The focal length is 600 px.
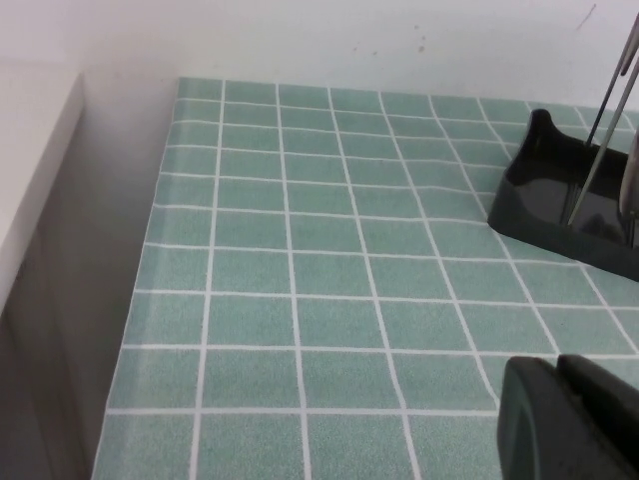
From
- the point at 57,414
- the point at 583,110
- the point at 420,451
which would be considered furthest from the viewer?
the point at 57,414

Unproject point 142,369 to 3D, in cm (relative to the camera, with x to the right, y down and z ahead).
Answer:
(-8.7, 6.1, 30.3)

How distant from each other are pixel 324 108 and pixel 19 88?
0.887 ft

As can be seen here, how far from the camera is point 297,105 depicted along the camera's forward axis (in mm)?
550

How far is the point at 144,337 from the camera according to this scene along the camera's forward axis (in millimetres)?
319

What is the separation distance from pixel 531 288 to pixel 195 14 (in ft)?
1.203

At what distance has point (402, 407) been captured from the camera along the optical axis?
30.6cm

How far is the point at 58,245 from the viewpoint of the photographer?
684 mm

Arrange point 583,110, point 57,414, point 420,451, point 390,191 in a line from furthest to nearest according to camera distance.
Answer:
point 57,414 > point 583,110 > point 390,191 > point 420,451

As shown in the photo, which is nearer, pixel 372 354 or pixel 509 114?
pixel 372 354

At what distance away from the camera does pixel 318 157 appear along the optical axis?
1.591 ft

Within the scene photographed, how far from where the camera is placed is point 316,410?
0.978 ft

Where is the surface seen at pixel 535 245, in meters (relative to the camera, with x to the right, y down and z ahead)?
(0.155, -0.002, 0.426)

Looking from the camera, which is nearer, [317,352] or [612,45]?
[317,352]

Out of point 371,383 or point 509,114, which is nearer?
point 371,383

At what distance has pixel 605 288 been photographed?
0.401 metres

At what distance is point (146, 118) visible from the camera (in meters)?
0.594

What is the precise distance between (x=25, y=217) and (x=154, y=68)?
20.3cm

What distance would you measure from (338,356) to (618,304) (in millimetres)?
193

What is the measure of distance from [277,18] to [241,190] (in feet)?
0.643

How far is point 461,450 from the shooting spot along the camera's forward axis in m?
0.292

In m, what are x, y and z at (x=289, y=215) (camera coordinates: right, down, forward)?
(-0.019, -0.023, 0.419)

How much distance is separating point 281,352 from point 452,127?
31.8cm
